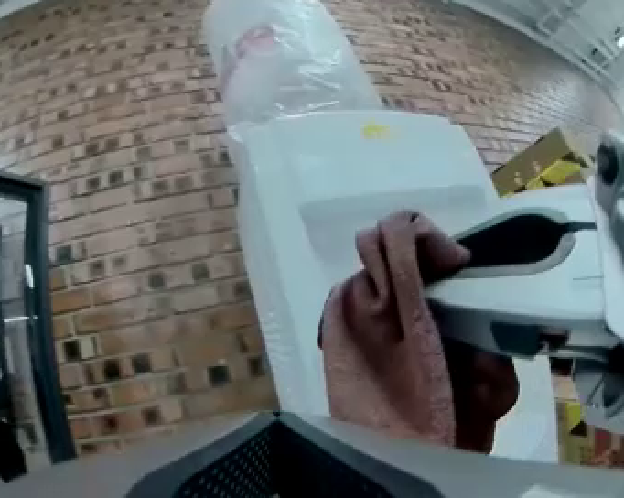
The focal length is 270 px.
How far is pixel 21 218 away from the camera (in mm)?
377

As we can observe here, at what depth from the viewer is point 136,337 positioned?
52.7 centimetres

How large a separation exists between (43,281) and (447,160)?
67.4 cm

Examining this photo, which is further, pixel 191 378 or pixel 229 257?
pixel 229 257

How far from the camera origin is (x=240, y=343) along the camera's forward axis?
588 millimetres

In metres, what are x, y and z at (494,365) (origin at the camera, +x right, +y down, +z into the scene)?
(0.090, 0.054, 0.118)

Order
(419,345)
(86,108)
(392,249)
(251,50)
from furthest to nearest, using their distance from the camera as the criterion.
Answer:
1. (86,108)
2. (251,50)
3. (392,249)
4. (419,345)

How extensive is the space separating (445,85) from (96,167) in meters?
1.366

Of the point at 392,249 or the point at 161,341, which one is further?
the point at 161,341

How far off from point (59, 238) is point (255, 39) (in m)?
0.644

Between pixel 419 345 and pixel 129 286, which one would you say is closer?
pixel 419 345

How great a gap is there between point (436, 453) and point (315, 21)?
0.556m

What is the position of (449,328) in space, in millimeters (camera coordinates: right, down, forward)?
(66, 37, 125)

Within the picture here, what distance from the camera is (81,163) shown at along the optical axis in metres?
0.605

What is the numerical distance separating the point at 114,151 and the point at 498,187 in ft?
3.686

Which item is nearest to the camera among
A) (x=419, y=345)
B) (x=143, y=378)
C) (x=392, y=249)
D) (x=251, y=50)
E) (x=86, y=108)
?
(x=419, y=345)

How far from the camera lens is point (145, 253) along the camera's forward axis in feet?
1.927

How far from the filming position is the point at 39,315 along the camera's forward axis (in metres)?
0.349

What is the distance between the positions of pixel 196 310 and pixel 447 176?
0.545m

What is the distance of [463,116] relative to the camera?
42.09 inches

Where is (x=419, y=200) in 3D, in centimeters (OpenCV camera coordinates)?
(11.9, -5.4, 30.3)

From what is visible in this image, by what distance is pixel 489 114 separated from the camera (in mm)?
1142

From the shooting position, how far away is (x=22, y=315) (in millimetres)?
330
